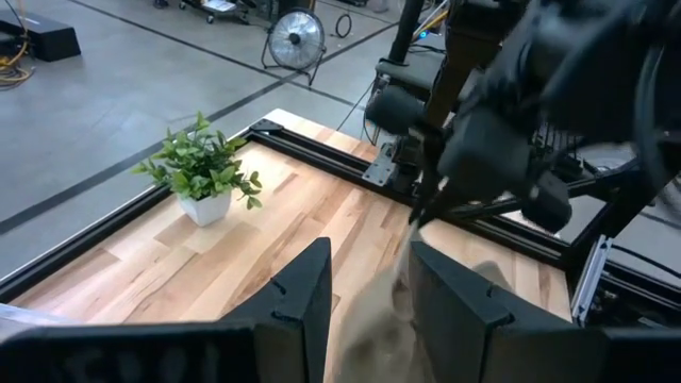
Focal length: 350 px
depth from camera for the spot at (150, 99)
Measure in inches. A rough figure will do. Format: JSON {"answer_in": 98}
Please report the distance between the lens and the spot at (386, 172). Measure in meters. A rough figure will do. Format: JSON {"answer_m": 0.78}
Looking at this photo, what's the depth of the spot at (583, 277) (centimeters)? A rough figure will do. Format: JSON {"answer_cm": 61}
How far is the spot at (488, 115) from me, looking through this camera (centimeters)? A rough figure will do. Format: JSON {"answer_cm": 25}
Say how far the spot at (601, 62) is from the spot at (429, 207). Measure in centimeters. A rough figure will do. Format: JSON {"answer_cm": 18}
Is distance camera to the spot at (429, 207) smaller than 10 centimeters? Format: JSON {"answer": false}
